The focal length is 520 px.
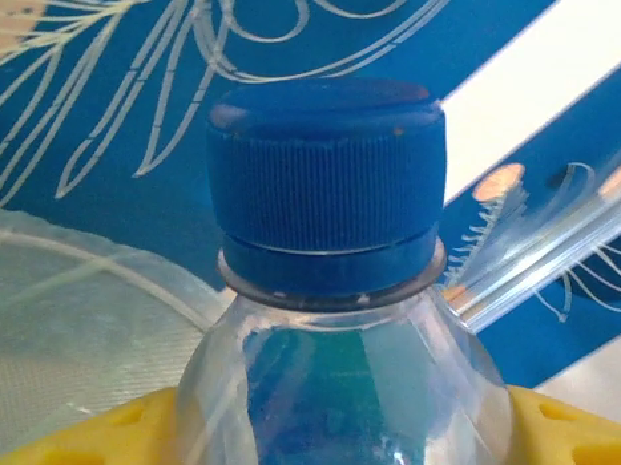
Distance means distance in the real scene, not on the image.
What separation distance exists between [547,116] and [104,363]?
36.4 centimetres

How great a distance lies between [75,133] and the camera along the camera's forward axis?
9.41 inches

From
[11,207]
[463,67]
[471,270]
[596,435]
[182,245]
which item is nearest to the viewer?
[596,435]

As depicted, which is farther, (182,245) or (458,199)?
(458,199)

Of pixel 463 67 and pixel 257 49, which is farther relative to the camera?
pixel 463 67

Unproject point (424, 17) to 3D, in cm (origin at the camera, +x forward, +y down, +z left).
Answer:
(27.2, -11.4, -6.1)

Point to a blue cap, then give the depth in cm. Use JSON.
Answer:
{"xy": [326, 176], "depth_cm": 6.4}

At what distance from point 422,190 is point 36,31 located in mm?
186

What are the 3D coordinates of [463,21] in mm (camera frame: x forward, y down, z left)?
(288, -118, -86)

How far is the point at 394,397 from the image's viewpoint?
0.217 feet

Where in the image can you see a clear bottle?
[333, 362]

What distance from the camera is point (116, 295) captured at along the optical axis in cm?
25.7

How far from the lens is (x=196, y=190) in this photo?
30.3 centimetres

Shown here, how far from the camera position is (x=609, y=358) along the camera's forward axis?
1.980ft

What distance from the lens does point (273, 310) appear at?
2.81 inches

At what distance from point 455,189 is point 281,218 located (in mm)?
397

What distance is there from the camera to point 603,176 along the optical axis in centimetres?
56.8

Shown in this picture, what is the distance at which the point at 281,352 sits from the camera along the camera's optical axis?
0.229ft

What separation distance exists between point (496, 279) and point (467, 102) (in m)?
0.377
